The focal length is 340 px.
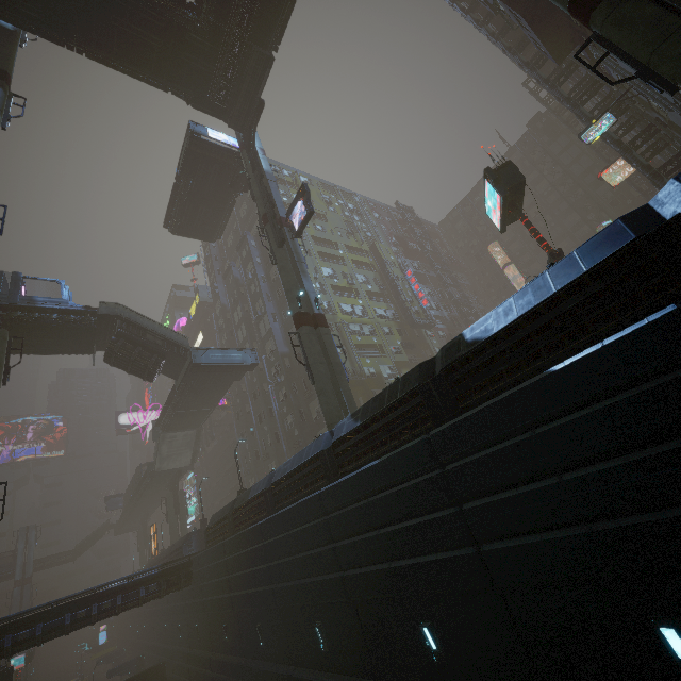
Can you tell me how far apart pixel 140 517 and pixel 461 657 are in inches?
2923

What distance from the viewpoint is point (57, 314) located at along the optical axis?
2492cm

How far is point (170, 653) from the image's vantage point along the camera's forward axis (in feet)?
98.7

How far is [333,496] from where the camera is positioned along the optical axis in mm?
12477

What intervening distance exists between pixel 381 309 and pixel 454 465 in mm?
39505

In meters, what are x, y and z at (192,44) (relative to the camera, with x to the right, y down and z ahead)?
(-10.15, -20.26, 23.28)

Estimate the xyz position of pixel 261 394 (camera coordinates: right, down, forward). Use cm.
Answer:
(-929, 630, 3991)

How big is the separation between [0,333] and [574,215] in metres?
74.9

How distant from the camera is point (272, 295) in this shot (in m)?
41.3

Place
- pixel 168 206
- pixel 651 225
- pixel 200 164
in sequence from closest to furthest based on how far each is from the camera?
pixel 651 225
pixel 200 164
pixel 168 206

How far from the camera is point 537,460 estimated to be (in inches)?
279

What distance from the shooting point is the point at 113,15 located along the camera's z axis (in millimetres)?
20984

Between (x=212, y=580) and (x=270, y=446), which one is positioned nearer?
(x=212, y=580)

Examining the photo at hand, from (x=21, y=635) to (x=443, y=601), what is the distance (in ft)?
85.2

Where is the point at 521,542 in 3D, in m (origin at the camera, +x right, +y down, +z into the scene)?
(3.90, 4.33, 7.31)

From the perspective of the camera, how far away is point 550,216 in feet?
202

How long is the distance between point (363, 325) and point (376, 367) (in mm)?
6277

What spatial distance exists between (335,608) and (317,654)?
2.66 meters

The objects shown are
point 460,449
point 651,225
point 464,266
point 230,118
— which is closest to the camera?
point 651,225

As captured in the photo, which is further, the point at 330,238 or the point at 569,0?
the point at 330,238

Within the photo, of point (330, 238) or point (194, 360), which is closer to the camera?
point (194, 360)

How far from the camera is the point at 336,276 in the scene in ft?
150

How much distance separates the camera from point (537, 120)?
204 feet
